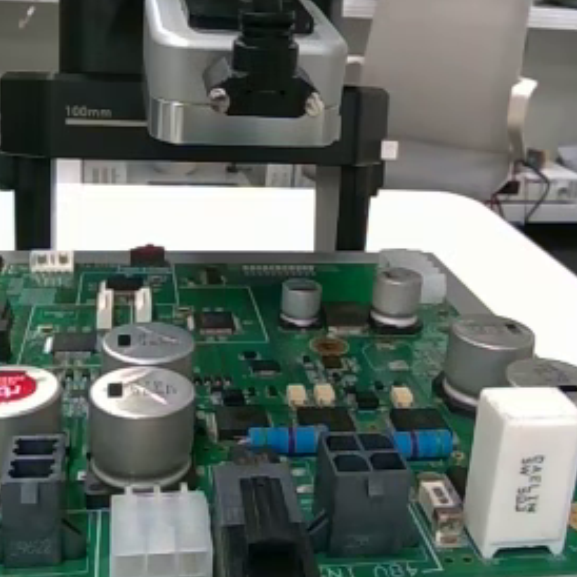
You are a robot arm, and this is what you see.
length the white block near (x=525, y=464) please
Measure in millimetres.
Roughly 26 mm at its longest.
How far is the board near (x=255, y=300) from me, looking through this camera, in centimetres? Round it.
That's 23 cm.
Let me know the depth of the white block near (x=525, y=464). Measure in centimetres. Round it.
About 13 cm.
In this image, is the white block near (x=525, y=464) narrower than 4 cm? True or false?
True.
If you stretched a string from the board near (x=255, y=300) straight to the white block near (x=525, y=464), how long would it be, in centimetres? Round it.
Around 11 cm.
